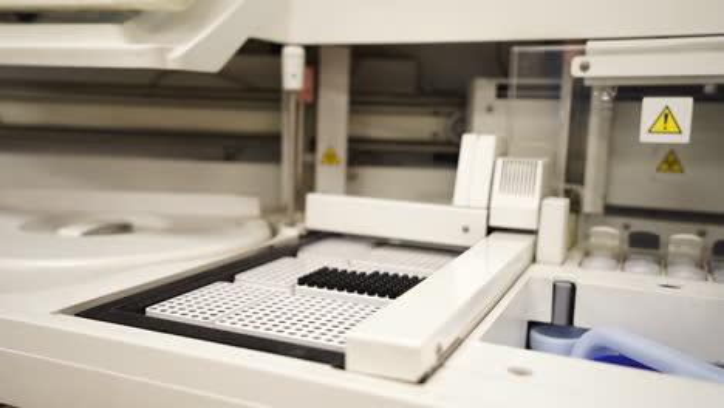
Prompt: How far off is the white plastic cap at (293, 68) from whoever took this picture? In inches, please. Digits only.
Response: 56

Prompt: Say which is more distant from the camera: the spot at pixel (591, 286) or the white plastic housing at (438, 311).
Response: spot at pixel (591, 286)

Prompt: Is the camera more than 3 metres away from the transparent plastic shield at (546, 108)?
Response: No.

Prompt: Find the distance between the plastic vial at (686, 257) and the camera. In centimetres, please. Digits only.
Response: 130

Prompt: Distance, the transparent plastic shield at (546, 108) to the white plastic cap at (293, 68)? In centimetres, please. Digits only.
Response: 42

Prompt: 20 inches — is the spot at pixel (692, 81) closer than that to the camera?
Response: No.

